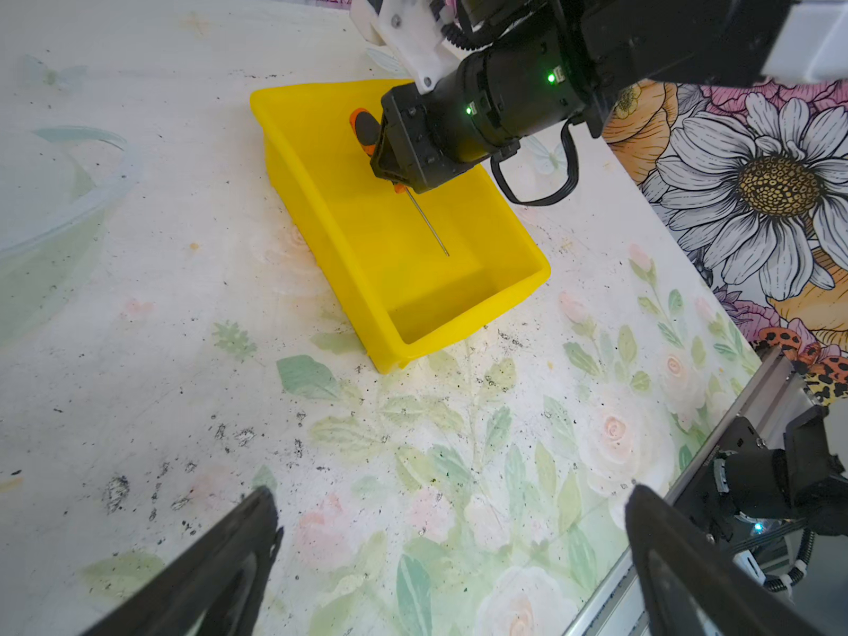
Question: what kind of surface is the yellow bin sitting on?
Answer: a white table with a floral pattern

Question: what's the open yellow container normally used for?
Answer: it's used for holding and organizing small items.

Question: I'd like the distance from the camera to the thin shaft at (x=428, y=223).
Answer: 15.6 inches

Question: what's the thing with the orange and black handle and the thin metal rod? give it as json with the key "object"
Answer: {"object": "screwdriver"}

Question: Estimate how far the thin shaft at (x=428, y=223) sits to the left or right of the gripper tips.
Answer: 1.0 inches to the left

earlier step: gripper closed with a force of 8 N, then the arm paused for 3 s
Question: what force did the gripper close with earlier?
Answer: 8 N

